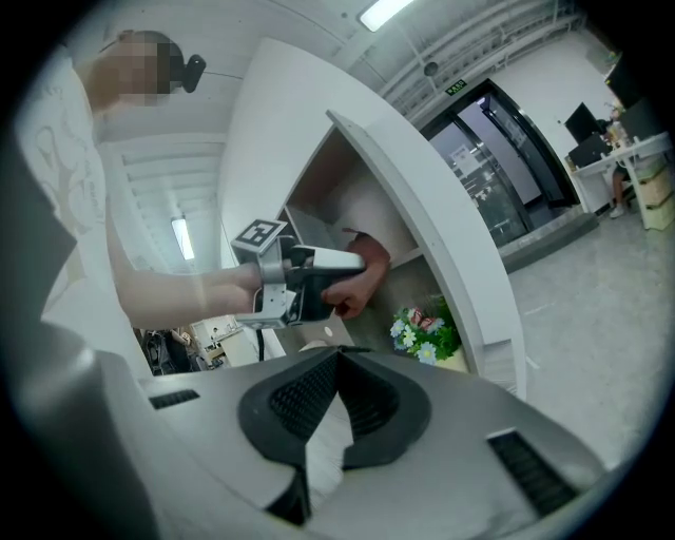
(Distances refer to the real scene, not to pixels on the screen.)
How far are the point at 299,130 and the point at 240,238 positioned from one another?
0.535 metres

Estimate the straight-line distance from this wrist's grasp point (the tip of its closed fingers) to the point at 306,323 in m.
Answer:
0.133

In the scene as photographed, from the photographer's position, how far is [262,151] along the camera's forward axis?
0.685 m

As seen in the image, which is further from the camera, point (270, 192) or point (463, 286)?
point (270, 192)

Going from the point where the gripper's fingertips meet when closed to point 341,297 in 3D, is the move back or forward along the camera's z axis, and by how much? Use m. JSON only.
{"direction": "forward", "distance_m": 0.088}

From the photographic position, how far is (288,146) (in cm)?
53.2

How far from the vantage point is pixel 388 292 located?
425 millimetres

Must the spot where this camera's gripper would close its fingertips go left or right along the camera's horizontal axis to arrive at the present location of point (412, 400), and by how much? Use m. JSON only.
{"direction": "right", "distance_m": 0.035}

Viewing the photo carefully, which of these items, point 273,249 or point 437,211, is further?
point 437,211

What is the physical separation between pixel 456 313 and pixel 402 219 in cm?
23.1

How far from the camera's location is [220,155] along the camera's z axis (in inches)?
53.76

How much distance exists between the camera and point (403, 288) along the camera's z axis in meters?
0.392

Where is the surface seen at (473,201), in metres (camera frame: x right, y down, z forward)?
(0.263, -0.126, 0.241)

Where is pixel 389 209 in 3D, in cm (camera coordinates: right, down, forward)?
(12.4, -13.7, 35.6)

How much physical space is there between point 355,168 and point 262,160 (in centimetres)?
62.5

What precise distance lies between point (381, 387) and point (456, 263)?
1.055 feet

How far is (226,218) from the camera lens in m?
1.550

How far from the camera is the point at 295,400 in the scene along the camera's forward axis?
0.204 ft

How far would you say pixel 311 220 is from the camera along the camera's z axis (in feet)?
1.499

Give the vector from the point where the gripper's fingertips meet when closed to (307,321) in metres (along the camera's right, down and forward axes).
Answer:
(-0.038, 0.028, 0.120)

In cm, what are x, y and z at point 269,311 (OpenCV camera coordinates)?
(-8.1, 5.3, 17.5)

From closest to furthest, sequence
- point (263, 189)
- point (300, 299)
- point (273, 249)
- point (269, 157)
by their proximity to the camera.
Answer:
point (273, 249)
point (300, 299)
point (269, 157)
point (263, 189)

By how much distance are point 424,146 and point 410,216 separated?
20.3cm

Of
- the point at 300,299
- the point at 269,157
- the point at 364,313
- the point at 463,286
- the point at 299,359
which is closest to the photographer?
the point at 299,359

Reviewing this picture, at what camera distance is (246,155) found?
2.760ft

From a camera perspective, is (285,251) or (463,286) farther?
(463,286)

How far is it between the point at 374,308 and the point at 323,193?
15.05 inches
